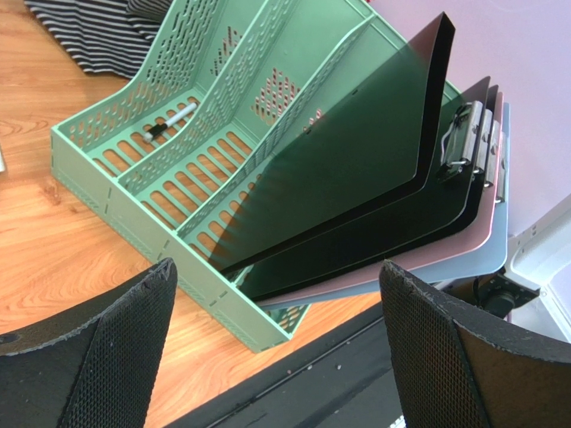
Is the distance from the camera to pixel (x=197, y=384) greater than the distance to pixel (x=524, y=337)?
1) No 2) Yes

2)

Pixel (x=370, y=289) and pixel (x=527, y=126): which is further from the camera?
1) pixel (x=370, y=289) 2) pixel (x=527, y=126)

2)

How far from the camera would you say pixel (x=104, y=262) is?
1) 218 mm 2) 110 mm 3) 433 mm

3)

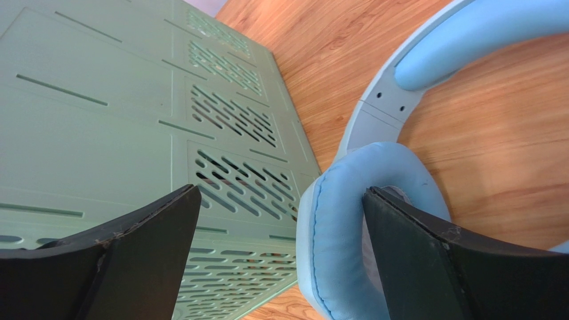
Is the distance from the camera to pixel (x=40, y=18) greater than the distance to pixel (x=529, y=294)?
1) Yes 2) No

1)

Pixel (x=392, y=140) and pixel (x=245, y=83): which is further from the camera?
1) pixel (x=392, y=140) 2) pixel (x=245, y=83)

2)

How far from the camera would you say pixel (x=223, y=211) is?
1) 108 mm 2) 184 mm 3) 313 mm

2)

